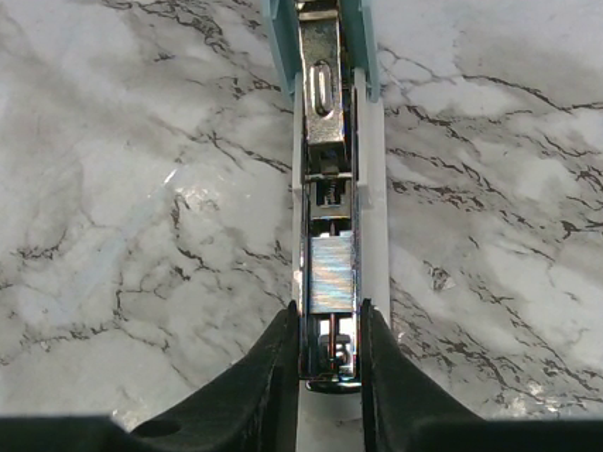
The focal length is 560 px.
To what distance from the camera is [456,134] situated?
18.2 centimetres

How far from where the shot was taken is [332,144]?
15.1 centimetres

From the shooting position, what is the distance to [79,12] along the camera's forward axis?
23.3 centimetres

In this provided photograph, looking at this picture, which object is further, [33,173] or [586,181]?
[33,173]

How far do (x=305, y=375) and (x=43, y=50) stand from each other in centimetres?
17.3

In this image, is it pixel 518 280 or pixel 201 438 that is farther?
pixel 518 280

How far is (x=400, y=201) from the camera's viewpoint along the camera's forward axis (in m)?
0.18

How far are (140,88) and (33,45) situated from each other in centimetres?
5.3

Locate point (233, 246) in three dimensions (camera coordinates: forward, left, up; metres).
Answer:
(0.186, 0.022, -0.007)

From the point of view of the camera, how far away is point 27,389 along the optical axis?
0.19m

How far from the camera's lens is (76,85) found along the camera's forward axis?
0.726ft

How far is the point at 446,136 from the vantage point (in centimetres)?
18.2

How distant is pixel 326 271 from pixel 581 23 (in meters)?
0.13

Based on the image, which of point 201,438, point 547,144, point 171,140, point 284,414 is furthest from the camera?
point 171,140

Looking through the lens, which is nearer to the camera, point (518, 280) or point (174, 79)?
point (518, 280)

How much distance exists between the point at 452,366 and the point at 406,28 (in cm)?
11.9

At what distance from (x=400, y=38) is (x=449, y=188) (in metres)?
0.06

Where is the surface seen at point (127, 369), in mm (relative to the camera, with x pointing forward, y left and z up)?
(181, 55, -46)

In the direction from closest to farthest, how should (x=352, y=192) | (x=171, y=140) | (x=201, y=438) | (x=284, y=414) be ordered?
(x=201, y=438) → (x=284, y=414) → (x=352, y=192) → (x=171, y=140)

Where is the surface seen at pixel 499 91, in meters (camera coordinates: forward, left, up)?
(0.184, -0.067, 0.045)

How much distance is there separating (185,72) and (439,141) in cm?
9.8

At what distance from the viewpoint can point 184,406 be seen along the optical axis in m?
0.09

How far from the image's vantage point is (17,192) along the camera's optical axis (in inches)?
8.33
